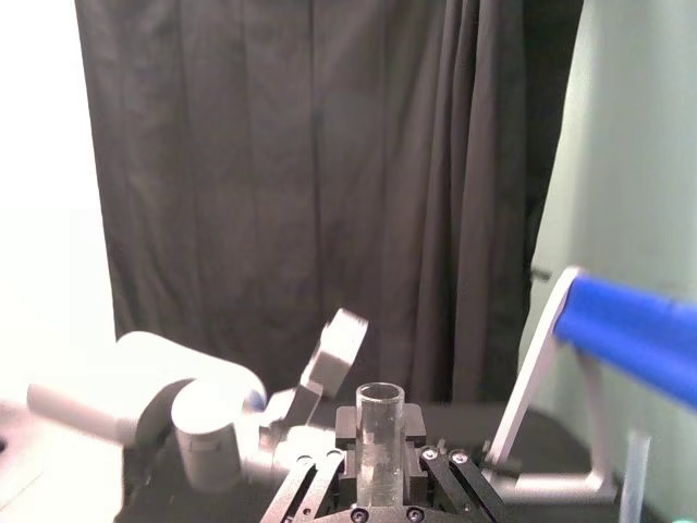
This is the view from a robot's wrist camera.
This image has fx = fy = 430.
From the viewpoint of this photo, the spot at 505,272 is 33.7 in away.
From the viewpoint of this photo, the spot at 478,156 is 33.1 in away.
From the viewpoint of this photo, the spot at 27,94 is 53.4 in away.
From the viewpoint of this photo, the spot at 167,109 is 47.7 in away.
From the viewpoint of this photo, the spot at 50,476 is 62.9 in away.
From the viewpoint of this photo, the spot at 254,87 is 45.9 in away.
